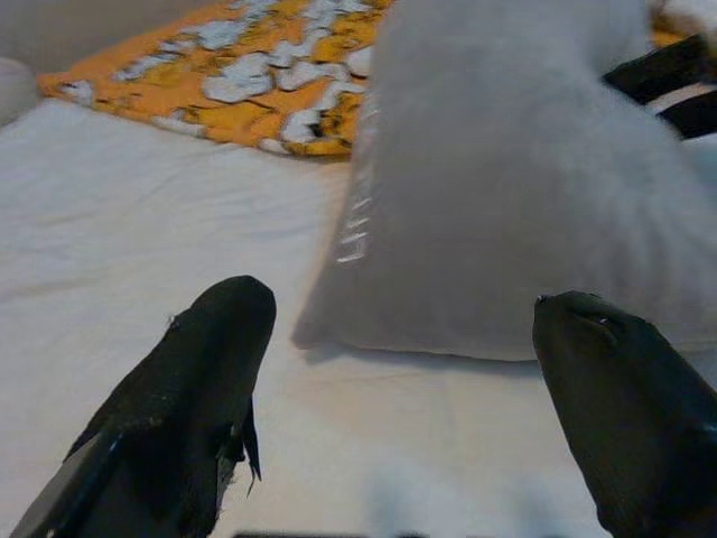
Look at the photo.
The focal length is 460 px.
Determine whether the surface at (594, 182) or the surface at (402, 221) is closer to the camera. the surface at (594, 182)
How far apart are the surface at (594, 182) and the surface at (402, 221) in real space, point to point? 100 millimeters
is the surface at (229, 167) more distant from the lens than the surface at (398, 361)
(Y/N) Y
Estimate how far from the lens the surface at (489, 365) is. 293 millimeters
